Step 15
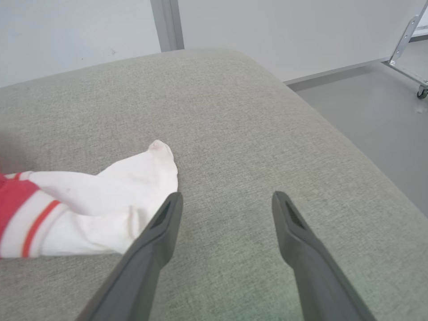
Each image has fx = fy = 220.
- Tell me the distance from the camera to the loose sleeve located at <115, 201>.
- That's 164 mm.
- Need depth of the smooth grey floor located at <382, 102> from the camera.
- Depth: 859 mm.
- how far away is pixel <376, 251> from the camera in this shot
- I'd estimate 158 mm.
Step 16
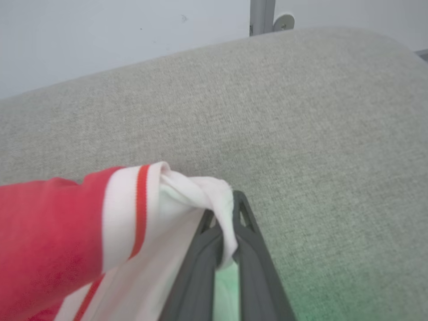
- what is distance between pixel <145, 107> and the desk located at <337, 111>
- Roughly 146 mm.
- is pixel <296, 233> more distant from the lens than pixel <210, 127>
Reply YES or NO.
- NO.
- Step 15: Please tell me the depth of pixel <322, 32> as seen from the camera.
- I'd say 718 mm.
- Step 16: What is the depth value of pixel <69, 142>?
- 159 mm from the camera.
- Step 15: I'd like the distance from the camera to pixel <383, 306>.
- Somewhere near 135 mm.
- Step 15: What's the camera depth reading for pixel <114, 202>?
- I'd estimate 163 mm.
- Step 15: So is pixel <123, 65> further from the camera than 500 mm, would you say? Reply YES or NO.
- NO.
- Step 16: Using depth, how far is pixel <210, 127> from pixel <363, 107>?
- approx 119 mm
